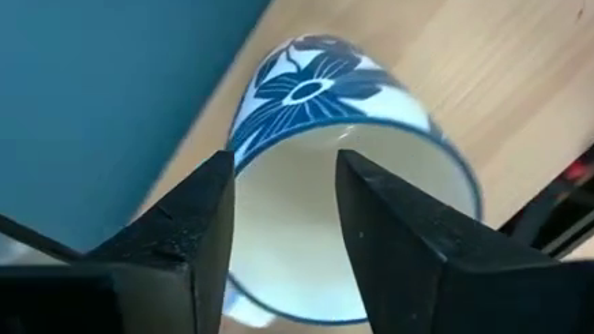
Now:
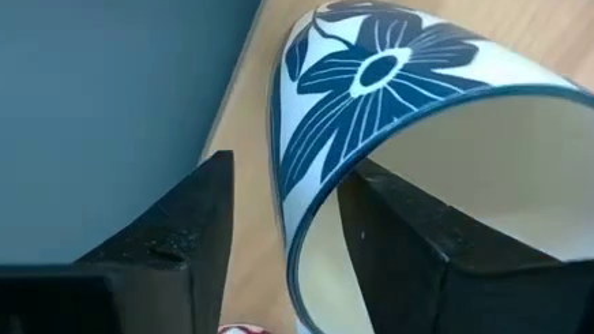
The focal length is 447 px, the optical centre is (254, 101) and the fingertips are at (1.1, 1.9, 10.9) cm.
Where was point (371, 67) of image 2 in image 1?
[303, 88]
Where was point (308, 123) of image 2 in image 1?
[246, 118]
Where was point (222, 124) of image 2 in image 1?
[202, 120]
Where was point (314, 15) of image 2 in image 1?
[290, 42]
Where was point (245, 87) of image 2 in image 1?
[226, 94]
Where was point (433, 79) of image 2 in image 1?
[335, 104]
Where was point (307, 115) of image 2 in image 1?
[253, 112]
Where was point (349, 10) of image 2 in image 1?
[315, 44]
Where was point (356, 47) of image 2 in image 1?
[302, 71]
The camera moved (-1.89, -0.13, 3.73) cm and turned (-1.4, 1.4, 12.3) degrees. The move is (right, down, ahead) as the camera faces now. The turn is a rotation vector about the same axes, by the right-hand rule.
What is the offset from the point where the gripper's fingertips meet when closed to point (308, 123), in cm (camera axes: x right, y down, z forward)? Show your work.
Match in image 1: (246, 118)
Lens distortion: small
Without the rotation = (246, 118) rotated by (1.4, -1.4, -12.3) degrees = (238, 110)
Parallax in x = 238 - 308 = -70 px
Pixels from centre = 238 - 254 = -16 px
Depth = (focal length * move right - pixels from centre * move ahead) / parallax = (447 * (-1.89) - (-16) * 3.73) / (-70) = (-844.83 - (-59.68)) / (-70) = -785.15 / (-70) = 11.2 cm
Right of the camera = (x - centre x) * depth / focal length = (308 - 254) * 11.2 / 447 = 1.4 cm
Down from the camera = (y - centre y) * depth / focal length = (123 - 101) * 11.2 / 447 = 0.6 cm
From the fingertips = (right, down, depth) - fingertips = (1.4, 0.6, 11.2) - (1.1, 1.9, 10.9) = (0.3, -1.3, 0.3) cm
Between the fingers? maybe
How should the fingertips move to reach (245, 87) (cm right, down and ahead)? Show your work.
Match in image 1: (226, 94)
Lens distortion: small
Without the rotation = (226, 94) rotated by (1.4, -1.4, -12.3) degrees = (213, 90)
Parallax in x = 213 - 245 = -32 px
Pixels from centre = 213 - 254 = -41 px
Depth = (focal length * move right - pixels from centre * move ahead) / parallax = (447 * (-1.89) - (-41) * 3.73) / (-32) = (-844.83 - (-152.93)) / (-32) = -691.9 / (-32) = 21.6 cm
Right of the camera = (x - centre x) * depth / focal length = (245 - 254) * 21.6 / 447 = -0.4 cm
Down from the camera = (y - centre y) * depth / focal length = (87 - 101) * 21.6 / 447 = -0.7 cm
From the fingertips = (right, down, depth) - fingertips = (-0.4, -0.7, 21.6) - (1.1, 1.9, 10.9) = (-1.5, -2.6, 10.7) cm
Between the fingers? no
